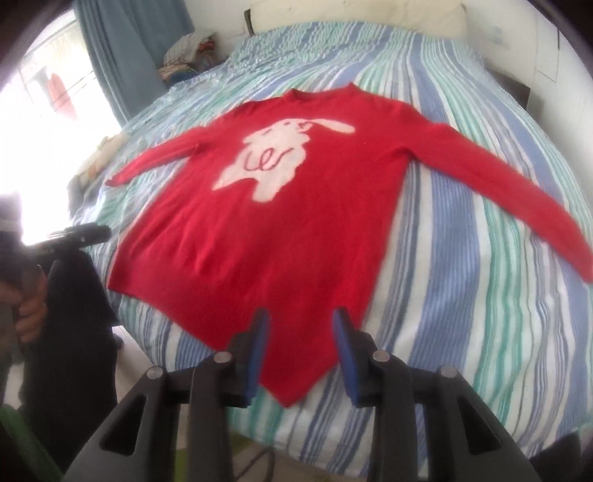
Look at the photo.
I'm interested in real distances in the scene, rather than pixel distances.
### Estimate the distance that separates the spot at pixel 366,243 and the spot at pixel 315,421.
About 15.8 centimeters

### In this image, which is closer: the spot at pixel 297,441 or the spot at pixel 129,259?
The spot at pixel 297,441

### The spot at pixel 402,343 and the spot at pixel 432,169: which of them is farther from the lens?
The spot at pixel 432,169

